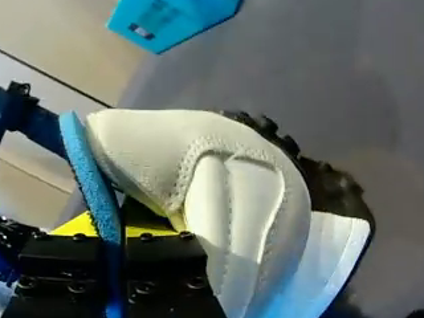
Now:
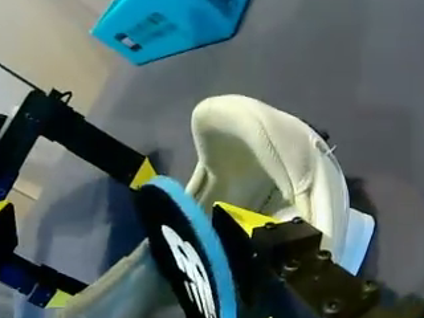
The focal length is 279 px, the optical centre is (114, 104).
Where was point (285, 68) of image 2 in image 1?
[283, 41]
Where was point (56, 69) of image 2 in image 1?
[88, 65]
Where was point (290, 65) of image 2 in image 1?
[288, 37]
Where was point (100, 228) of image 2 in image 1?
hidden
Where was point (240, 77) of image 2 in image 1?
[241, 56]
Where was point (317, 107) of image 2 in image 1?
[314, 81]
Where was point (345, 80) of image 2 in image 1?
[343, 46]
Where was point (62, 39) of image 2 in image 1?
[91, 35]
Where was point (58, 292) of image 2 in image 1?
hidden
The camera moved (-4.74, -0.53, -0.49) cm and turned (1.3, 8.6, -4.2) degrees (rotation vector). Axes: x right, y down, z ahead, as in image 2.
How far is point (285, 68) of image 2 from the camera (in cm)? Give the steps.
Match in image 1: (283, 41)
Lens distortion: too large to triangulate
Depth ≈ 23.3 cm
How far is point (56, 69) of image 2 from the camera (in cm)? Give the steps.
Match in image 1: (88, 65)
Lens distortion: small
Corrected for the turn = (88, 65) rotated by (-1.3, -8.6, 4.2) degrees = (48, 67)
Shift in x = 48 - 56 = -8 px, too small to triangulate
Depth ≈ 164.8 cm
